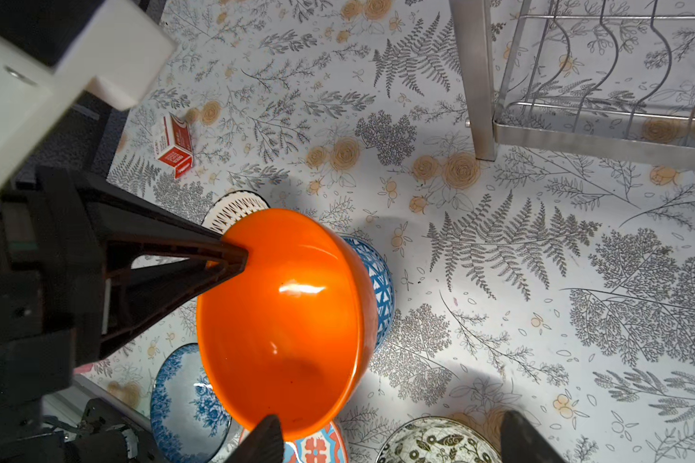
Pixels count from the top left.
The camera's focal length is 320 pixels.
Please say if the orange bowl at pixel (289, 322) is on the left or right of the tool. left
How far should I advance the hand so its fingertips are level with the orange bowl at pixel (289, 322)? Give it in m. 0.099
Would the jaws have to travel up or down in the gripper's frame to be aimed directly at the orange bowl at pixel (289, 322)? down
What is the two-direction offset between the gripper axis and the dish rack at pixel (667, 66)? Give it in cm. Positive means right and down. [25.6, -10.1]
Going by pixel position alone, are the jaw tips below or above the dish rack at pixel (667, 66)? below
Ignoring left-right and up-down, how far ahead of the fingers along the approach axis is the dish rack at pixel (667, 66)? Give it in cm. 27.3
